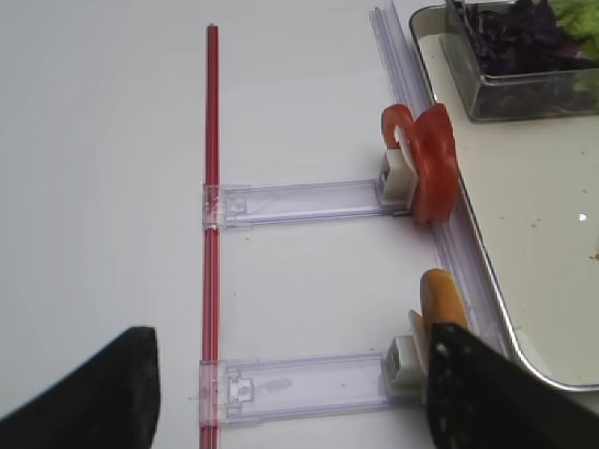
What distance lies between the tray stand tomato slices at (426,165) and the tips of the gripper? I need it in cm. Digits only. 26.1
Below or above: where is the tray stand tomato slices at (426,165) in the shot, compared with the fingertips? above
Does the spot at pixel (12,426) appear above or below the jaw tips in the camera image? below
